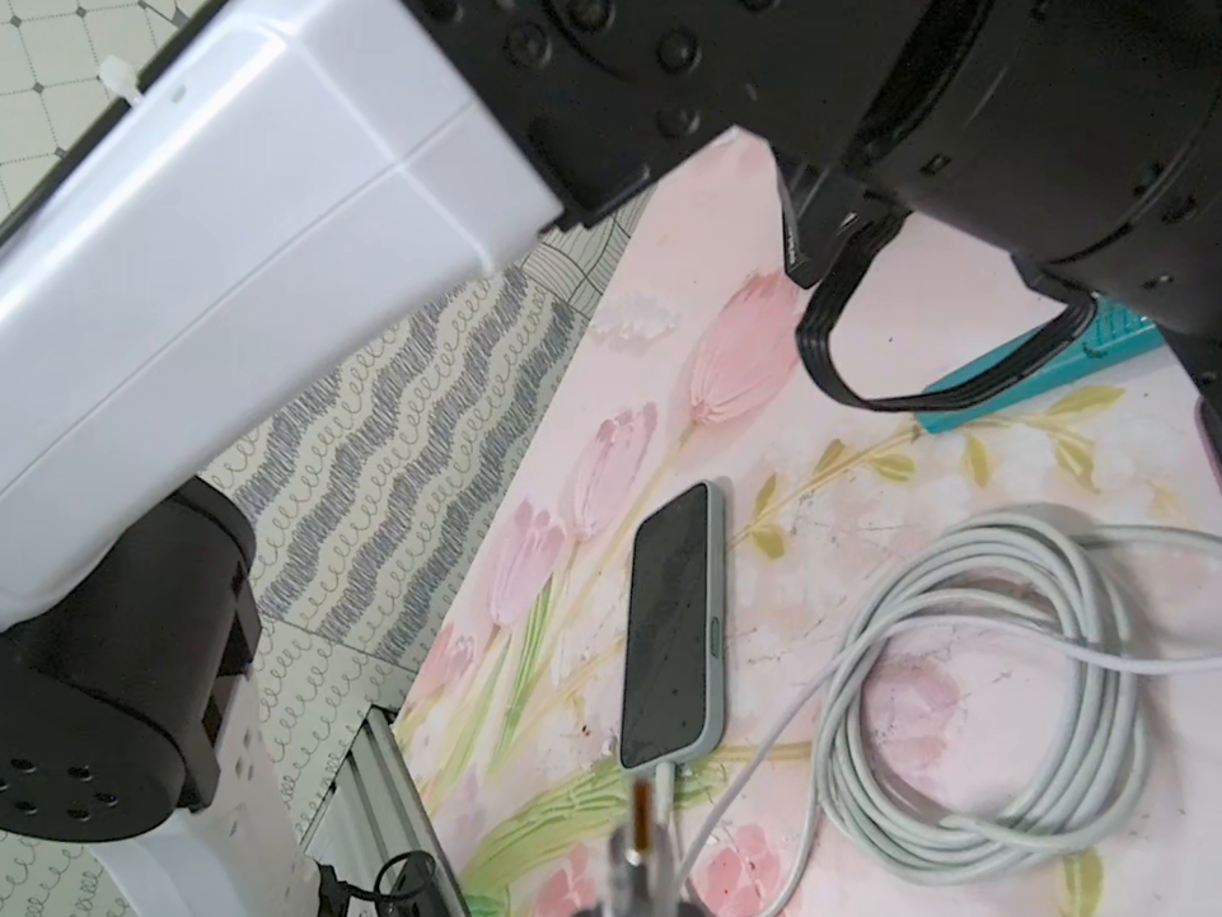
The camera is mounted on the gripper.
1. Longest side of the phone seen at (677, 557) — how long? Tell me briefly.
Around 0.145 metres long.
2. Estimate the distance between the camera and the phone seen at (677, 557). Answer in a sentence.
I'd say 0.490 metres.
